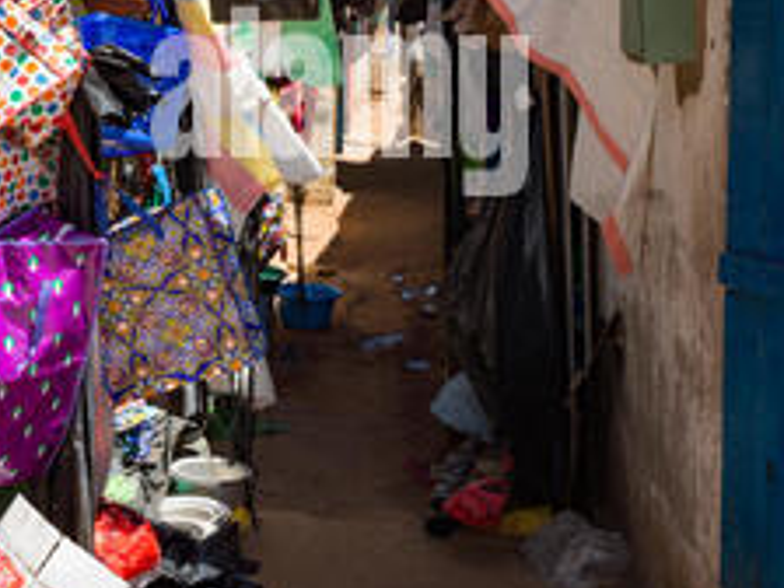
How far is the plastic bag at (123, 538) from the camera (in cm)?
476.6
